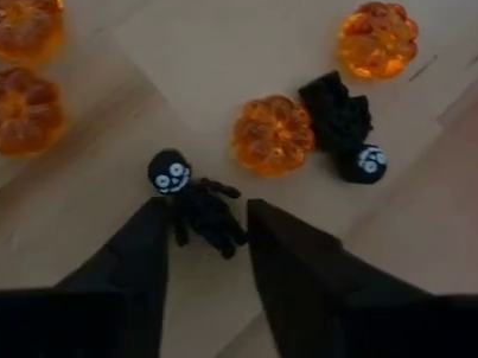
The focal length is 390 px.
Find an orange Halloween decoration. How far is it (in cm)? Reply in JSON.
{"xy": [377, 49], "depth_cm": 11.8}
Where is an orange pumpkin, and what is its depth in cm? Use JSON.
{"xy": [13, 103], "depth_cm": 9.9}
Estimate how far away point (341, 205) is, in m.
0.123
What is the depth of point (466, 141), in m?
0.131
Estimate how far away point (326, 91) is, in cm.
11.5
